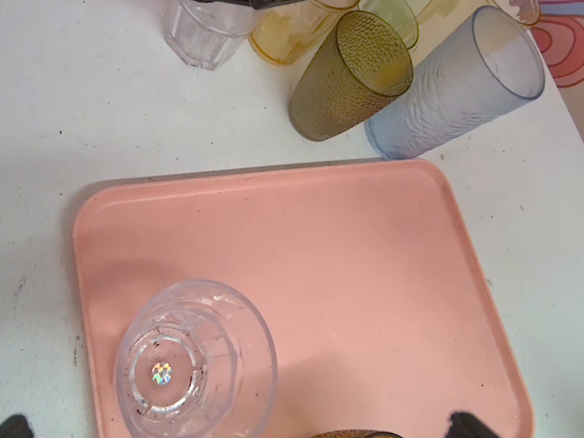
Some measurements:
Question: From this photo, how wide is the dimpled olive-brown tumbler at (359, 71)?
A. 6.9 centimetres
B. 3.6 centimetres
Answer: A.

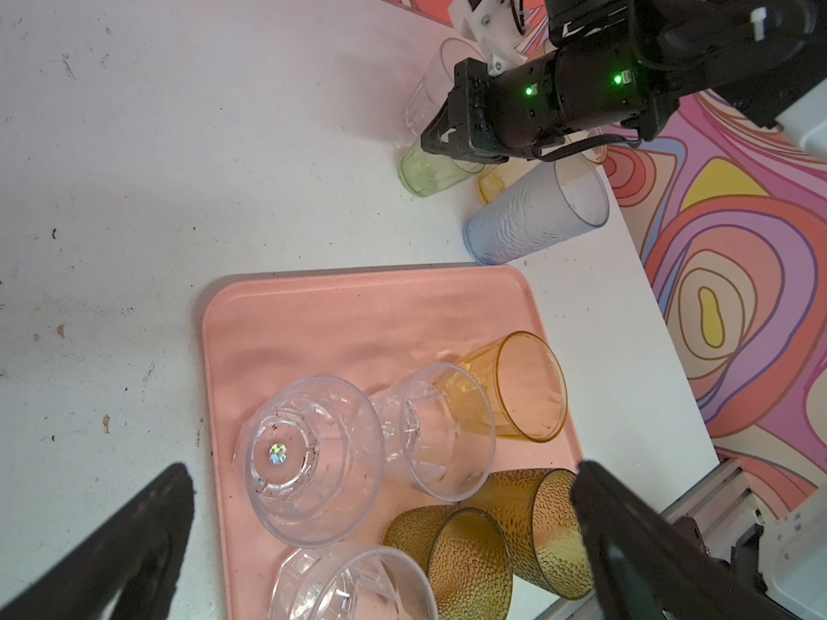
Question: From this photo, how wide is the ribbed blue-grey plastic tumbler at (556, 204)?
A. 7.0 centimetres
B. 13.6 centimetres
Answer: A.

